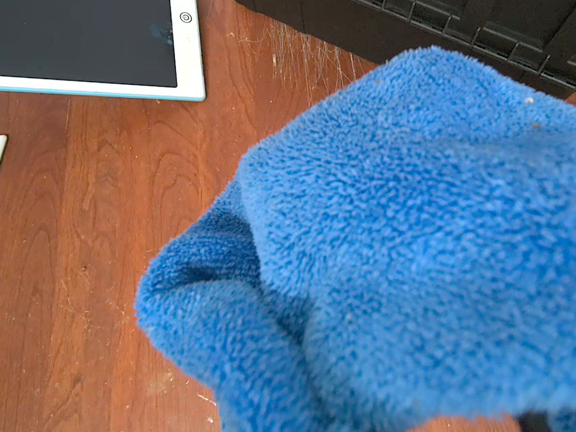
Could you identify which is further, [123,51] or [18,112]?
[18,112]

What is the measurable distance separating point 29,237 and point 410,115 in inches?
16.72

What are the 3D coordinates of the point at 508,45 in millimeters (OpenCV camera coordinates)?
(181, -130, 251)

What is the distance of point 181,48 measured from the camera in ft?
1.356

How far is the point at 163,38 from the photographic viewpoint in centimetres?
40.7

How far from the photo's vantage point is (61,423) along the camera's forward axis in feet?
1.123

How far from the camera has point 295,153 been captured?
0.087 meters

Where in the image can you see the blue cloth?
[448,236]

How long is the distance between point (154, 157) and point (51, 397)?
0.222m

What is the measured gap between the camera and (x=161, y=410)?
1.090ft

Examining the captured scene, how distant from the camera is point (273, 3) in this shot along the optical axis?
1.305ft

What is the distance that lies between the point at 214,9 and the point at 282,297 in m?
0.462

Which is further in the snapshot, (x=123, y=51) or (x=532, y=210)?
(x=123, y=51)

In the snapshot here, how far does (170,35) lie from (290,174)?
39.8 cm

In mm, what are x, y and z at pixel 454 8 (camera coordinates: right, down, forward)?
(136, -158, 256)

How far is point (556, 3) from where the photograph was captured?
0.210 meters

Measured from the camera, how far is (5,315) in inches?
14.78

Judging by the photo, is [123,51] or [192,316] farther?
[123,51]
